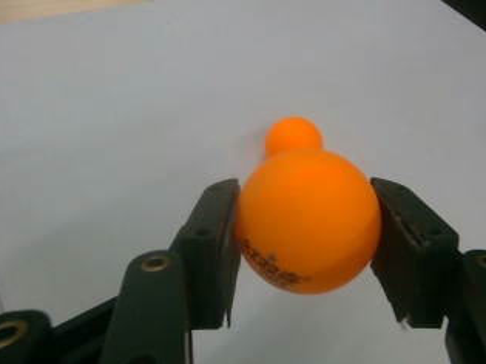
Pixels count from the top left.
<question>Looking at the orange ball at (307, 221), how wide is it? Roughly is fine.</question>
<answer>3 cm</answer>
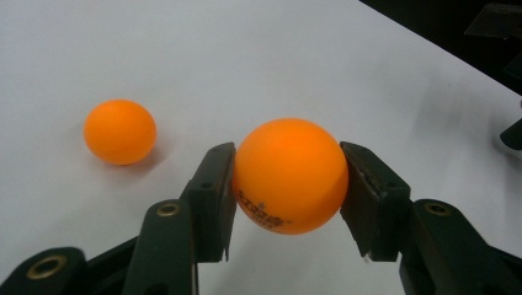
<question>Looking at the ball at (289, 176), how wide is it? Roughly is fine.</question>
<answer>3 cm</answer>
